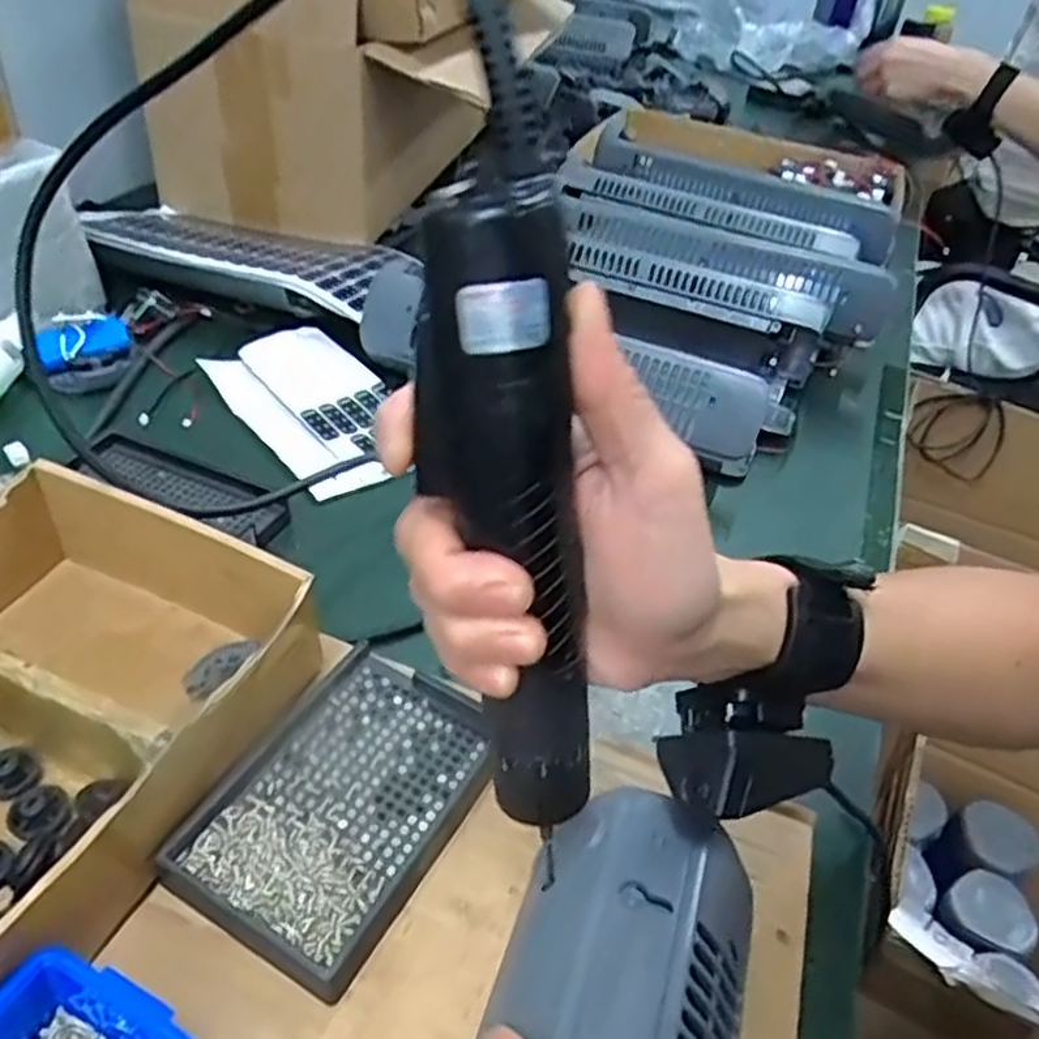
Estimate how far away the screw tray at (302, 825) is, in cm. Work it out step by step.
Opposite edges: (446, 683), (252, 951)
Physical size across the view ≈ 14.7 cm
Size in pixels = √((446 − 252)² + (951 − 683)²) = 331 px
Focal length ≈ 850 px
Depth = focal length × physical size / size in pixels = 850 × 14.7 / 331 = 37.7 cm
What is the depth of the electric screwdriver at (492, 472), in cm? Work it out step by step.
Opposite edges: (488, 189), (519, 822)
Physical size across the view ≈ 18.6 cm
Size in pixels = √((519 − 488)² + (822 − 189)²) = 634 px
Depth = focal length × physical size / size in pixels = 850 × 18.6 / 634 = 24.9 cm
